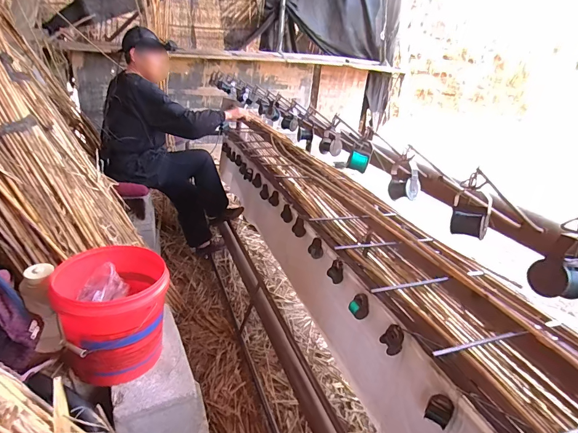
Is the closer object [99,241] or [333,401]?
[99,241]

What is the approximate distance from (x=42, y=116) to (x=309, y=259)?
3.979 ft

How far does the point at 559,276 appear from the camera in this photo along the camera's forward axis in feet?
1.415

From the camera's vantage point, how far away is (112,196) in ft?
5.166

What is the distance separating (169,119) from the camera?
1.744 metres

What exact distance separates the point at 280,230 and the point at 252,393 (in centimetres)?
72.6

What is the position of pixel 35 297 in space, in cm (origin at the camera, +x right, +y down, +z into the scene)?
(-64.3, 20.6, 83.1)

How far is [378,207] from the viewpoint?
4.079 feet

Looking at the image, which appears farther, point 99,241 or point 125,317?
point 99,241

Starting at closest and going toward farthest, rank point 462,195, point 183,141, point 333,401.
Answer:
point 462,195, point 333,401, point 183,141

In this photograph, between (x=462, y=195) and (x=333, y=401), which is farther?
(x=333, y=401)

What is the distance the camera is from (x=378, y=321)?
1027 mm

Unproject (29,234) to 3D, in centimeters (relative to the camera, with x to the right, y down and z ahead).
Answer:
(-77.8, 5.2, 98.1)

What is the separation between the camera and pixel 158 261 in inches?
39.78

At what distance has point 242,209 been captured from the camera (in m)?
2.217

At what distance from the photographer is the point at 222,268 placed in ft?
7.463

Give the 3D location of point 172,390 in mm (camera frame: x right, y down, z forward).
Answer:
(-290, 430, 838)

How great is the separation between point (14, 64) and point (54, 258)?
85.9 cm

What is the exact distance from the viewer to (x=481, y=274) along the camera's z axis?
0.816m

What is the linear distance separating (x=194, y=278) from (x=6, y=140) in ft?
4.656

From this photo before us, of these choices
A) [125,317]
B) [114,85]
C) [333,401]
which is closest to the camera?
[125,317]

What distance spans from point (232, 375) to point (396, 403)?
32.66 inches

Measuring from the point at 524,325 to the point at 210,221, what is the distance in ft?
6.294
